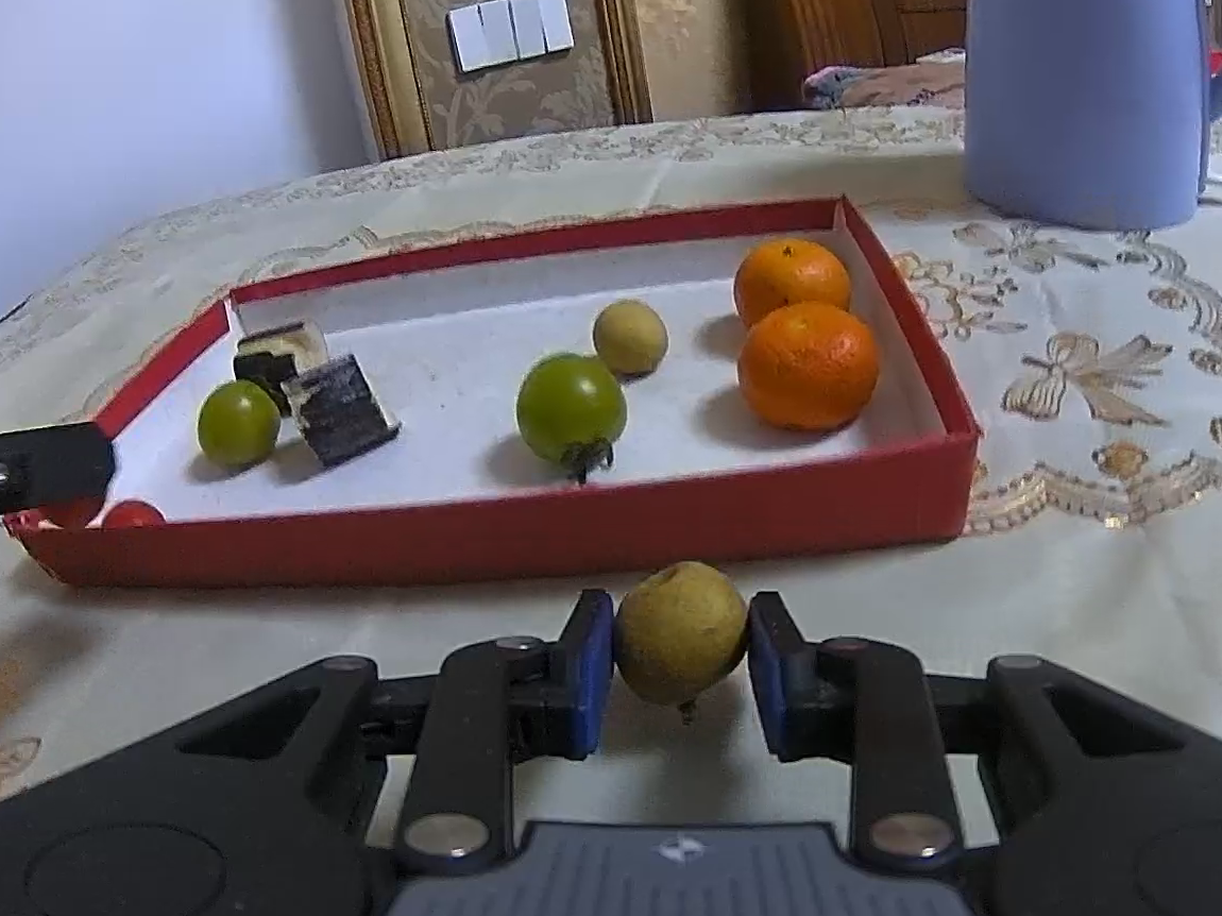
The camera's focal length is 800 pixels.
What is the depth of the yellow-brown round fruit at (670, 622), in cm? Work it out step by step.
Actual size ≈ 2.2 cm
Opposite edges: (640, 583), (717, 682)
Size in pixels = sqrt((717 - 640)^2 + (682 - 583)^2) = 125 px
Depth = focal length * actual size / size in pixels = 800 * 2.2 / 125 = 14.1 cm
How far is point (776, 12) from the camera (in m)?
1.164
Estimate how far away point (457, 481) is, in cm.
25.3
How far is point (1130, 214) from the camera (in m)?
0.365
